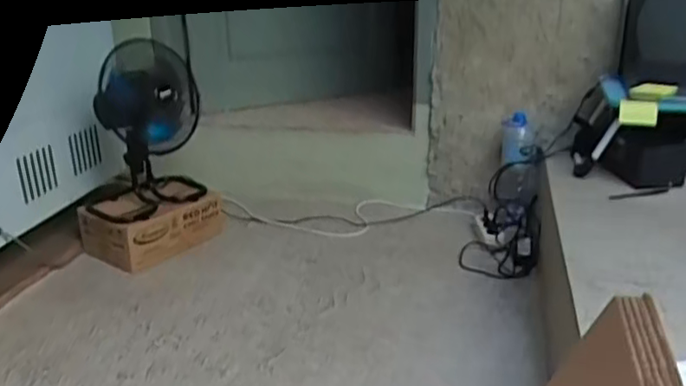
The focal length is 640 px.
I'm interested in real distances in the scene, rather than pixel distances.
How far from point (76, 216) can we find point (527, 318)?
107.8cm

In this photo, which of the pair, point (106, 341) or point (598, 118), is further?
point (598, 118)

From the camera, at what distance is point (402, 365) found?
124.7 centimetres

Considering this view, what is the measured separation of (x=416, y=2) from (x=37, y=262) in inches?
40.64

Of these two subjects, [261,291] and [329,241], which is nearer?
[261,291]

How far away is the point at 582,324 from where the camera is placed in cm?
109.3

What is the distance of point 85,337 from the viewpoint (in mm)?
1285

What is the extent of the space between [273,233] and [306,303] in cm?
37.2

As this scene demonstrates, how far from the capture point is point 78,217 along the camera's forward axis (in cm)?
152.5

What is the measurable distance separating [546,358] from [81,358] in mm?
916

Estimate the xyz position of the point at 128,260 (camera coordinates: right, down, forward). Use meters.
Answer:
(-0.506, 0.158, 1.500)

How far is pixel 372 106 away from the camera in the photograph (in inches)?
73.03

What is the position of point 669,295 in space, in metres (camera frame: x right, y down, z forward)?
(0.569, 0.179, 1.106)

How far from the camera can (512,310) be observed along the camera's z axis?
4.658 feet

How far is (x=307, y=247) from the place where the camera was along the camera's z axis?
169.3 centimetres

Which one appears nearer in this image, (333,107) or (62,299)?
(62,299)

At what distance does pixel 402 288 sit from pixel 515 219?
1.613 ft

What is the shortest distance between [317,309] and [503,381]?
16.54 inches

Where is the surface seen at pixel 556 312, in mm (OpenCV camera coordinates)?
(479, 269, 1425)

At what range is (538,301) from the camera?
1489 mm

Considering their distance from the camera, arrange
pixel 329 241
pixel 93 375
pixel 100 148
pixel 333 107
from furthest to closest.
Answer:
pixel 333 107, pixel 329 241, pixel 100 148, pixel 93 375

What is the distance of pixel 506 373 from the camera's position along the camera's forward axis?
4.085ft

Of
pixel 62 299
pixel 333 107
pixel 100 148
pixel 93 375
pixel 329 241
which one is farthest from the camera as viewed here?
pixel 333 107
